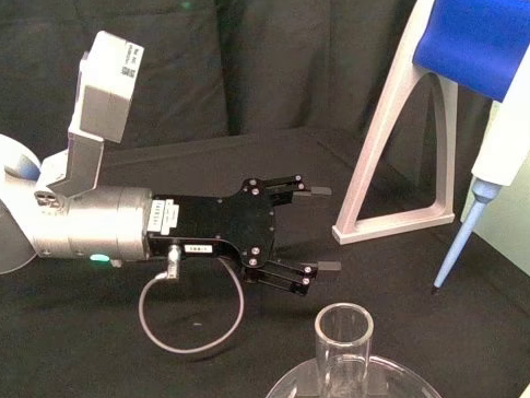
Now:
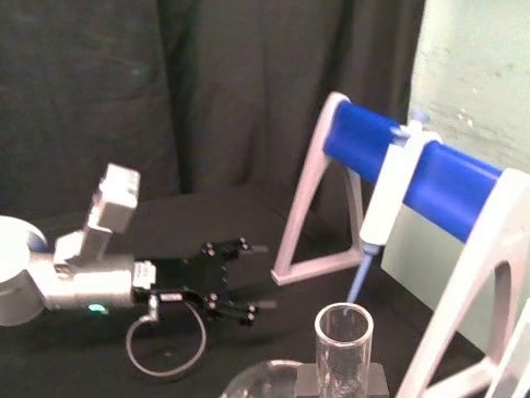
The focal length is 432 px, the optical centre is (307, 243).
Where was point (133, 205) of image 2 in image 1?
[129, 95]
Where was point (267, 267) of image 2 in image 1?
[327, 220]
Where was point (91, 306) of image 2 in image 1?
[93, 256]
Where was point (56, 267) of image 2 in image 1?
[37, 196]
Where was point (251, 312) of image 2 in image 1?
[307, 274]
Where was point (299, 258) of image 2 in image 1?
[367, 213]
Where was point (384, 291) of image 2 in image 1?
[476, 260]
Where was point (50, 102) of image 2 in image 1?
[75, 13]
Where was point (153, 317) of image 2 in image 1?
[172, 275]
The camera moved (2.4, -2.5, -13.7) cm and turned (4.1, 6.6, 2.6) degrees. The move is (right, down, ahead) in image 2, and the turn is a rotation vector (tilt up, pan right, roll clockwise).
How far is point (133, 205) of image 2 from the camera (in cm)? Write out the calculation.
In image 1: (129, 95)
Lens distortion: small
Without the rotation = (129, 95) rotated by (-4.1, -6.6, -2.6) degrees = (66, 131)
Parallax in y = 131 - 205 = -74 px
Pixels from centre = 131 - 243 = -112 px
Depth = (focal length × move down - pixels from centre × move ahead) / parallax = (432 × (-2.5) - (-112) × (-13.7)) / (-74) = (-1080 - 1534.4) / (-74) = -2614.4 / (-74) = 35.3 cm
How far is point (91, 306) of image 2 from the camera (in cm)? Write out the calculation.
In image 1: (93, 256)
Lens distortion: small
Without the rotation = (93, 256) rotated by (-4.1, -6.6, -2.6) degrees = (27, 301)
Parallax in x = 27 - 91 = -64 px
Pixels from centre = 27 - 307 = -280 px
Depth = (focal length × move right - pixels from centre × move ahead) / parallax = (432 × 2.4 - (-280) × (-13.7)) / (-64) = (1036.8 - 3836) / (-64) = -2799.2 / (-64) = 43.7 cm
